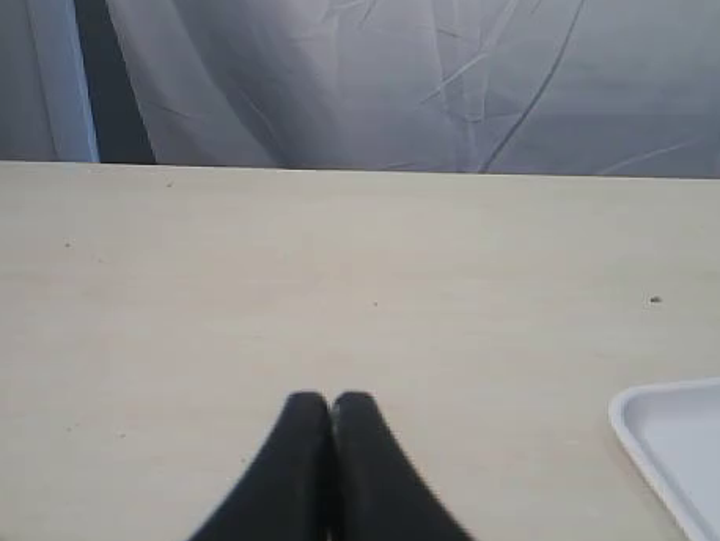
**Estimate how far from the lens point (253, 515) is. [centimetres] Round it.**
~8 centimetres

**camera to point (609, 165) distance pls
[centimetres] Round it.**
~85 centimetres

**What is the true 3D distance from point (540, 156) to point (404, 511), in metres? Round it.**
~0.80 metres

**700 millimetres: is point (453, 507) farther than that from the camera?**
no

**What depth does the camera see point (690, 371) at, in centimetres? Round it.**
~46 centimetres

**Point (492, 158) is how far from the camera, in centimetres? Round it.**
~85 centimetres

